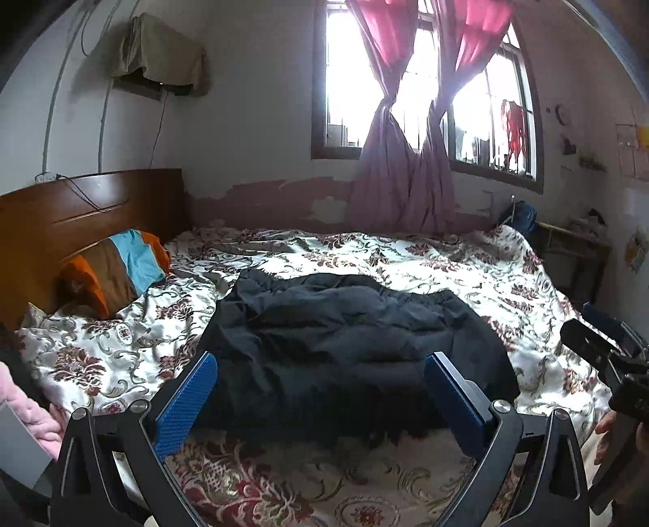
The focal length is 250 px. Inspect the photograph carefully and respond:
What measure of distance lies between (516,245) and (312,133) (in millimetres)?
1338

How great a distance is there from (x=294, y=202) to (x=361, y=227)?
0.430 metres

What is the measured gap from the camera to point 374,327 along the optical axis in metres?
0.352

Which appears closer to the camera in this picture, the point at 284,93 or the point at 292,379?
the point at 292,379

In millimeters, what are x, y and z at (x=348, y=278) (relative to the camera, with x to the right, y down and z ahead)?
(51, -8, 464)

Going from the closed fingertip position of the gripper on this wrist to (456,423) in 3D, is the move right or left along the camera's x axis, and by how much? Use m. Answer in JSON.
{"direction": "right", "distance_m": 0.050}

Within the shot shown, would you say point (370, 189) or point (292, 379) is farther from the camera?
point (370, 189)

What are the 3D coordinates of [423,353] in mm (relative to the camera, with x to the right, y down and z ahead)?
(148, 101, 330)

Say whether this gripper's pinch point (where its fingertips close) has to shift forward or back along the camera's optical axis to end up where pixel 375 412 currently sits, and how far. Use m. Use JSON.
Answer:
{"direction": "forward", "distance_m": 0.147}

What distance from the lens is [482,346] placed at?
35.6 centimetres

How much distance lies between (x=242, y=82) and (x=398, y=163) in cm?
111.8

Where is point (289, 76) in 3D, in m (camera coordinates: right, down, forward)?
(-0.191, -1.269, 1.141)

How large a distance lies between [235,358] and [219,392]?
0.052m

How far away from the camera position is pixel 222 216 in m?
1.508

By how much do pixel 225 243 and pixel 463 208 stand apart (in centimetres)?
145.7

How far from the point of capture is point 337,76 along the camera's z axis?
1159 millimetres

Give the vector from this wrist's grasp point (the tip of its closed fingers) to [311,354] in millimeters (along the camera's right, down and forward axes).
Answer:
(-11, 60, 192)

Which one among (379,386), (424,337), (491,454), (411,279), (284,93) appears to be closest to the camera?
(491,454)

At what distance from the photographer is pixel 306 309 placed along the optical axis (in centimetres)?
37.7

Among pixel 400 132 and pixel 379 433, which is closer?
pixel 379 433

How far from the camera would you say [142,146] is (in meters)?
0.943

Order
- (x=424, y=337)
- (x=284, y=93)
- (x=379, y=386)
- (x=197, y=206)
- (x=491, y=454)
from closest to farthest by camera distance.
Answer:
(x=491, y=454), (x=379, y=386), (x=424, y=337), (x=284, y=93), (x=197, y=206)

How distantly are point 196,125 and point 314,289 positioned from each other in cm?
154.8

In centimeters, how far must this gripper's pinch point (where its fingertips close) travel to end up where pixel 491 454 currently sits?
9.9

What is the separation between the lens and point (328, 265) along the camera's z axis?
838 millimetres

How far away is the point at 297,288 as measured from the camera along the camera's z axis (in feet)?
1.388

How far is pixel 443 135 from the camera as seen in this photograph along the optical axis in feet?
4.056
